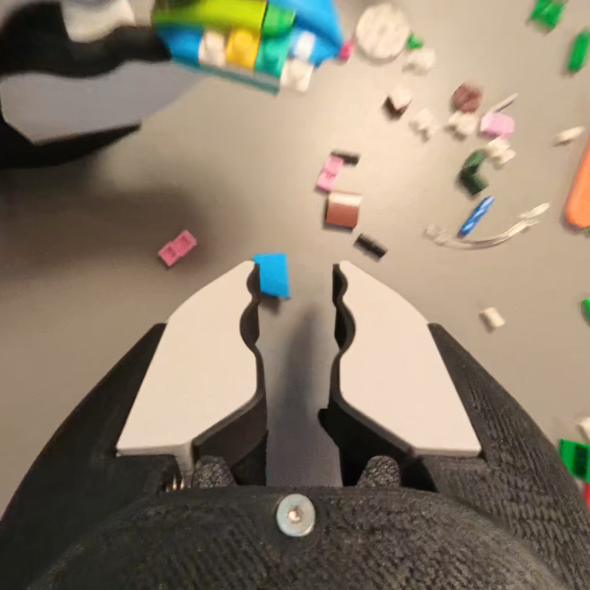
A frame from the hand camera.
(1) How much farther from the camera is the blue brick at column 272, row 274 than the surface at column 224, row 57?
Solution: 6.6 centimeters
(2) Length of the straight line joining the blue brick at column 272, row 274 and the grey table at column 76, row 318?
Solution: 9.2 centimeters
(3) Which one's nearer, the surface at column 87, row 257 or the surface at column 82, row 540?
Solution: The surface at column 82, row 540
